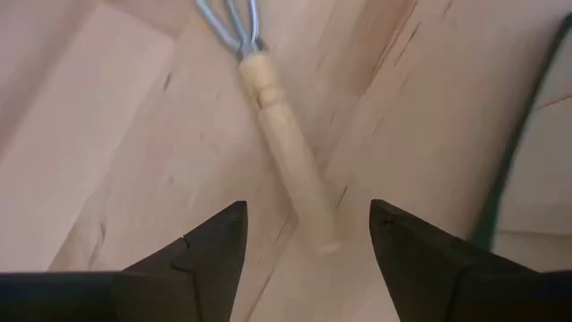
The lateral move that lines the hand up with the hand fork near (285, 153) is 0.4 inches left.
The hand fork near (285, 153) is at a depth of 5.0 inches.
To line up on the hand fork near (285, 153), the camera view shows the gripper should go up.
